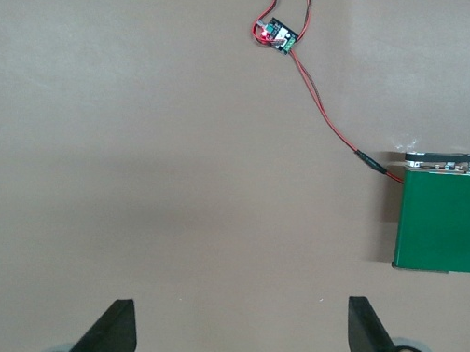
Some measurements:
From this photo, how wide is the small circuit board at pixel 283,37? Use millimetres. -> ~48 millimetres
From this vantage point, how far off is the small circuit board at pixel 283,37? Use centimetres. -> ~54.7 centimetres
